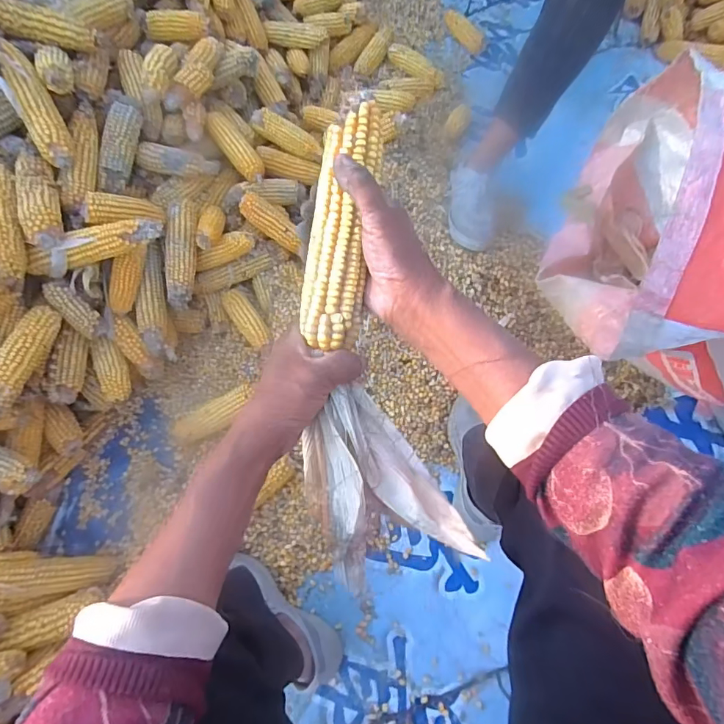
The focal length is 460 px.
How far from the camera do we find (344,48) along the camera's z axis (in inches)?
39.91

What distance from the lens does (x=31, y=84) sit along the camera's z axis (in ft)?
2.06

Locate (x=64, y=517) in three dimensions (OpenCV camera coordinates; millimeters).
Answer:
(-506, 265, 789)

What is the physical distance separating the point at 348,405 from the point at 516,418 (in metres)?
0.12

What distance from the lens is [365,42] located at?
1025 millimetres

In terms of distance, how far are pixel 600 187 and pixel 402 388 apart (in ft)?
1.38

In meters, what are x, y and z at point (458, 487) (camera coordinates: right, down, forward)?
(0.157, 0.204, 0.751)

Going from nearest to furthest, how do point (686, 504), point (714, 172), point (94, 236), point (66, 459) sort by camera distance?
point (686, 504) → point (714, 172) → point (94, 236) → point (66, 459)

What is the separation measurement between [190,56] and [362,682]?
1.01 m

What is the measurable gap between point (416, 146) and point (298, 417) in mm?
818

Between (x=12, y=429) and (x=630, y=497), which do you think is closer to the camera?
(x=630, y=497)

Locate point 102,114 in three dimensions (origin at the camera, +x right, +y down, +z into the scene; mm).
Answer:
(-408, -388, 728)

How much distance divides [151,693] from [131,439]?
26.78 inches

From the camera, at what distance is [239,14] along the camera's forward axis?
2.903 feet

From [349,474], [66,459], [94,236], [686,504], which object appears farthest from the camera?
[66,459]

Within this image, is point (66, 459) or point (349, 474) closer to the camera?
point (349, 474)

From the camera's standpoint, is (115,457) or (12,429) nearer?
(12,429)

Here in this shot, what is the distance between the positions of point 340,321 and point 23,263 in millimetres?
536

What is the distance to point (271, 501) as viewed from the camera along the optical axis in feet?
2.39

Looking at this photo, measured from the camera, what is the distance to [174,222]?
29.56 inches

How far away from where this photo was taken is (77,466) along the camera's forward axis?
2.616 ft

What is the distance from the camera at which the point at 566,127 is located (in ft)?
3.21

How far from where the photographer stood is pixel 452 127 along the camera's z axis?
0.98 metres
